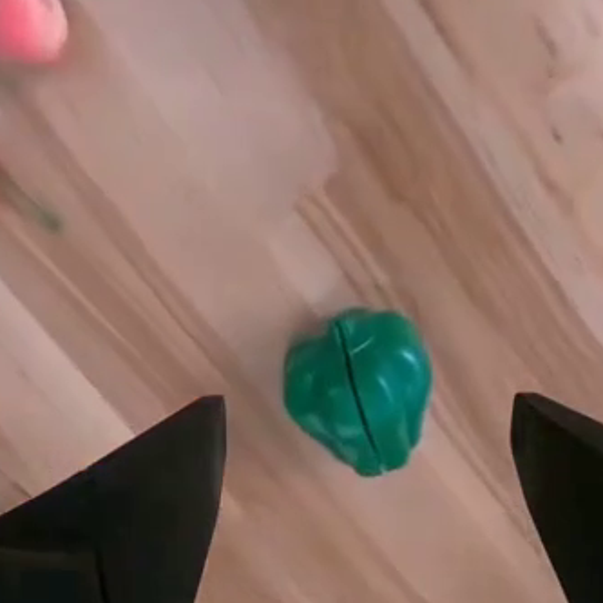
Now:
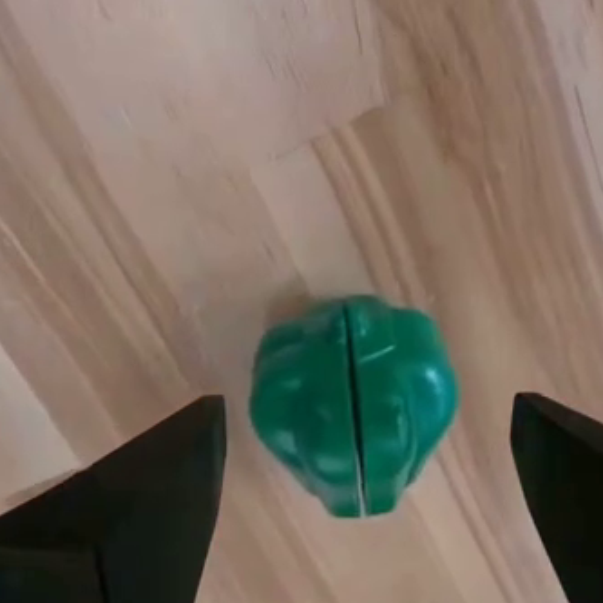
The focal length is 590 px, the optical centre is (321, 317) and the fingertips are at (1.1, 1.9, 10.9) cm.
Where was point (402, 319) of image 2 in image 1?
[382, 318]
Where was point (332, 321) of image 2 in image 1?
[329, 328]
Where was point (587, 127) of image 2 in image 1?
[491, 157]
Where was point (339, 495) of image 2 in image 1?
[359, 456]
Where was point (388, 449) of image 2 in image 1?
[383, 413]
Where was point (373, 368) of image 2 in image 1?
[362, 355]
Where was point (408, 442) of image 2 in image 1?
[397, 405]
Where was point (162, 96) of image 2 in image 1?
[185, 193]
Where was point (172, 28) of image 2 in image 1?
[184, 144]
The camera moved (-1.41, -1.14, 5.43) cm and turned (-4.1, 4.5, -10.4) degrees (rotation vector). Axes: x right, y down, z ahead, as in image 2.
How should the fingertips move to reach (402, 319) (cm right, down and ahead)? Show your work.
Match in image 1: (382, 318)
Lens distortion: small
Corrected for the turn = (382, 318) rotated by (4.1, -4.5, 10.4) degrees = (338, 283)
Disparity in x = 338 - 402 = -64 px
Pixels from centre = 338 - 321 = 17 px
Depth = (focal length × move right - pixels from centre × move ahead) / disparity = (590 × (-1.41) - 17 × 5.43) / (-64) = (-831.9 - 92.31) / (-64) = -924.21 / (-64) = 14.4 cm
Right of the camera = (x - centre x) × depth / focal length = (402 - 321) × 14.4 / 590 = 2.0 cm
Down from the camera = (y - centre y) × depth / focal length = (319 - 317) × 14.4 / 590 = 0.0 cm
From the fingertips = (right, down, depth) - fingertips = (2.0, 0.0, 14.4) - (1.1, 1.9, 10.9) = (0.9, -1.9, 3.5) cm
Between the fingers? no
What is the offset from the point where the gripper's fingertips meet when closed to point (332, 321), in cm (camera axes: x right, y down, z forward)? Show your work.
Match in image 1: (329, 328)
Lens distortion: small
Corrected for the turn = (329, 328) rotated by (4.1, -4.5, 10.4) degrees = (285, 283)
Disparity in x = 285 - 332 = -47 px
Pixels from centre = 285 - 321 = -36 px
Depth = (focal length × move right - pixels from centre × move ahead) / disparity = (590 × (-1.41) - (-36) × 5.43) / (-47) = (-831.9 - (-195.48)) / (-47) = -636.42 / (-47) = 13.5 cm
Right of the camera = (x - centre x) × depth / focal length = (332 - 321) × 13.5 / 590 = 0.3 cm
Down from the camera = (y - centre y) × depth / focal length = (321 - 317) × 13.5 / 590 = 0.1 cm
From the fingertips = (right, down, depth) - fingertips = (0.3, 0.1, 13.5) - (1.1, 1.9, 10.9) = (-0.8, -1.8, 2.6) cm
Between the fingers? no
